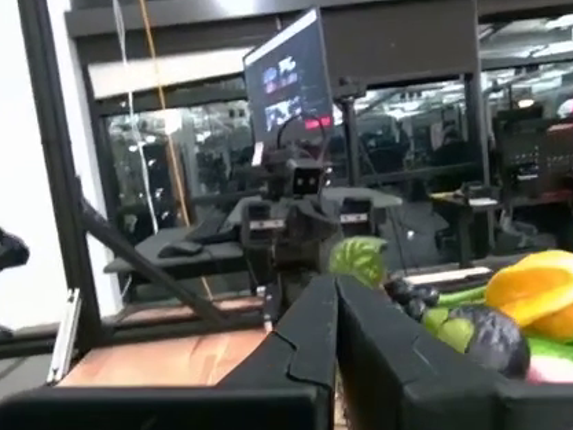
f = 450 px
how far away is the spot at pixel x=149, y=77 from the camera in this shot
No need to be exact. 137 inches
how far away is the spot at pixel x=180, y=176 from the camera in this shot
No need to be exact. 144 inches
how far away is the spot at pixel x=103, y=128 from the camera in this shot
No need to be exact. 143 inches
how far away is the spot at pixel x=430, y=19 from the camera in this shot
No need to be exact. 132 inches
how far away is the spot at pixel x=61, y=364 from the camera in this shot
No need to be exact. 26 inches
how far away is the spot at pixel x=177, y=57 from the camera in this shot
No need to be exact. 136 inches
